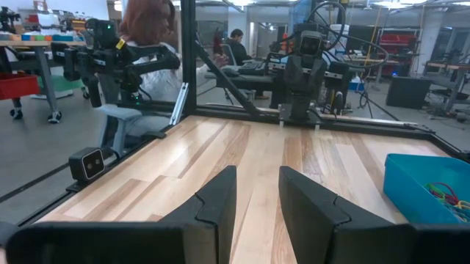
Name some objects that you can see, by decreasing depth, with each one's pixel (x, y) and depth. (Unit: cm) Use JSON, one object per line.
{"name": "red plastic bin", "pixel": [12, 86], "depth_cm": 281.8}
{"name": "black camera", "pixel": [86, 164], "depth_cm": 39.7}
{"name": "teal plastic bin", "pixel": [406, 176], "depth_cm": 35.5}

